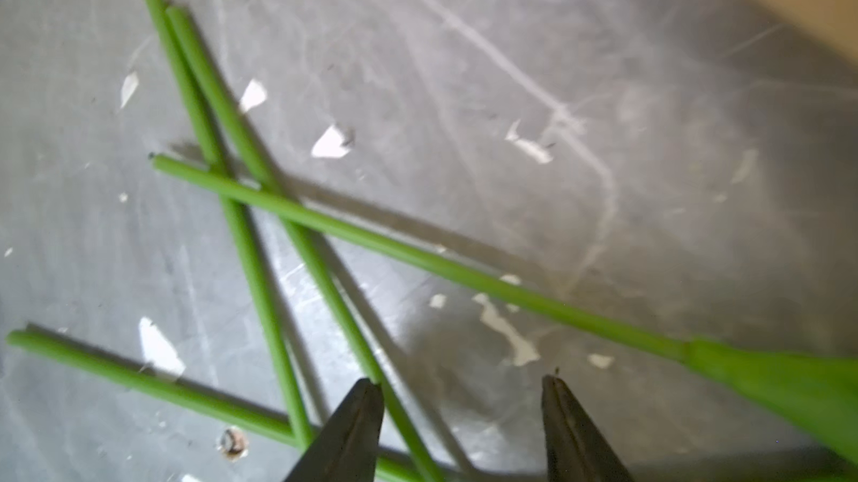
lateral and vertical end effector move to the green flower stem located at (264, 295) = Left by 2.4 inches, up by 0.4 inches
